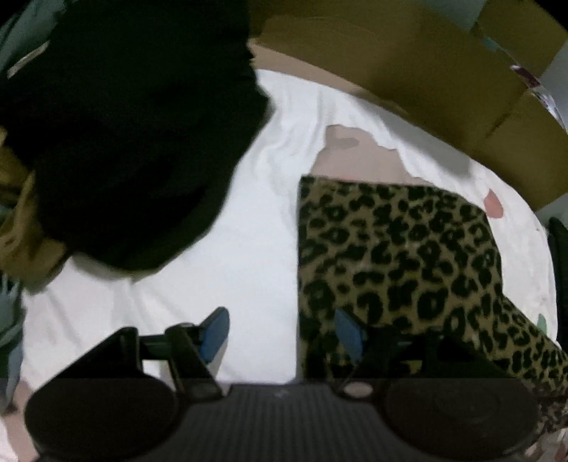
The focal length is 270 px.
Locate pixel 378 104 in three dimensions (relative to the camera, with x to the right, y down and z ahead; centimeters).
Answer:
(16.4, -24.2, 38.6)

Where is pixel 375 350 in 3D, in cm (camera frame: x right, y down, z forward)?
(3.1, 3.5, 8.1)

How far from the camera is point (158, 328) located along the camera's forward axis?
195 mm

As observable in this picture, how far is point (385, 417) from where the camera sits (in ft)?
0.149

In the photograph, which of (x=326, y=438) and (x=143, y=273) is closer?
(x=326, y=438)

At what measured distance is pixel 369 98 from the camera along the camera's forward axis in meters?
0.386

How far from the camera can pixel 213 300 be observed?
0.708 feet

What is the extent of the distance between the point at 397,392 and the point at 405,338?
39 millimetres

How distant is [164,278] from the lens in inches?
8.33

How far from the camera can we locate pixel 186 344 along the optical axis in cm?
8.5

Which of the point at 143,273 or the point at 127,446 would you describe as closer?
the point at 127,446

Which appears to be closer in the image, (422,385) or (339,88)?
(422,385)

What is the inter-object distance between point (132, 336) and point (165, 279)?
0.438 ft

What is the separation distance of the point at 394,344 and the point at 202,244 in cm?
18.9

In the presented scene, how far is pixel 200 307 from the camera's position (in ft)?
0.692

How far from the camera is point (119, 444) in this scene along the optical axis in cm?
3.3

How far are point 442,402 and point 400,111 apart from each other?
48.7cm
